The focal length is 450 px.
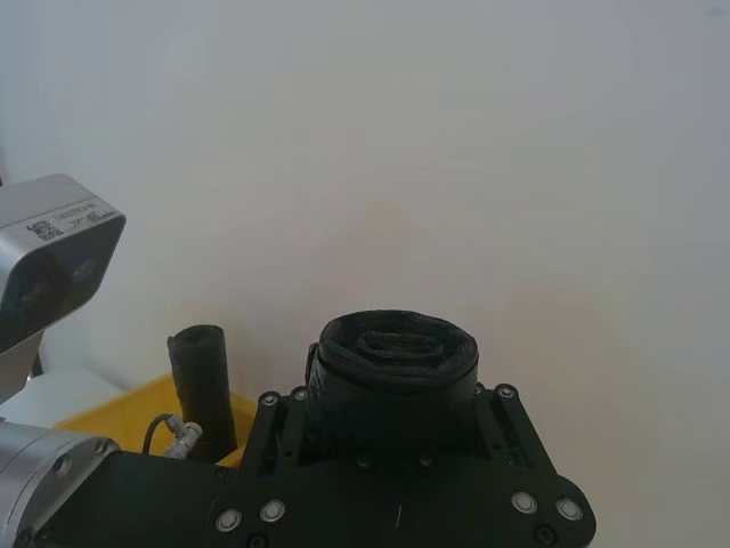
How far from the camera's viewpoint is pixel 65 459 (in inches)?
6.81

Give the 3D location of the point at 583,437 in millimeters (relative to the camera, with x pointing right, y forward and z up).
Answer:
(130, 268, -99)

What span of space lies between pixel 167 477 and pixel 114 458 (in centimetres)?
2.9

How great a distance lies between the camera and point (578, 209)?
24.1 cm

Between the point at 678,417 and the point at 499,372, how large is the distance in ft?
0.320

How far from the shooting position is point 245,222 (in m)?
0.402

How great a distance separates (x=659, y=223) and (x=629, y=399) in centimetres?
9.9

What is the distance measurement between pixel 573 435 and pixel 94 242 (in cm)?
27.2

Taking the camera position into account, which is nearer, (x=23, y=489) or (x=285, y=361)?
(x=23, y=489)

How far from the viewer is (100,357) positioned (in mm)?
657

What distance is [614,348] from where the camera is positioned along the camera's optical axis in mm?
246

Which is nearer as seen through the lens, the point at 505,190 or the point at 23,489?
the point at 23,489

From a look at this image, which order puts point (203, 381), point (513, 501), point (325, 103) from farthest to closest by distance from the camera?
1. point (203, 381)
2. point (325, 103)
3. point (513, 501)

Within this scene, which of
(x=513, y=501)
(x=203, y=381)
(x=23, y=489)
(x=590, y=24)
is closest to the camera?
(x=513, y=501)

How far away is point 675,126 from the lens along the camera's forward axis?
0.682 ft

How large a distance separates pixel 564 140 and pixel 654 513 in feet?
0.715

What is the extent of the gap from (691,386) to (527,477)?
0.180 meters

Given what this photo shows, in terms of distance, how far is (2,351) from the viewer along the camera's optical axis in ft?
0.416

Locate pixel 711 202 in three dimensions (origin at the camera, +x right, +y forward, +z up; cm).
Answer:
(16.0, 20.6, 3.3)

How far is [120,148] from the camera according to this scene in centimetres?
48.7

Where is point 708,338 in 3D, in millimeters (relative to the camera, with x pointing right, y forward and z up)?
(169, 219, -32)

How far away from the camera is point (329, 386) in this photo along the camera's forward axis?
124 millimetres

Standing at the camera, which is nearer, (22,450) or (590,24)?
(22,450)
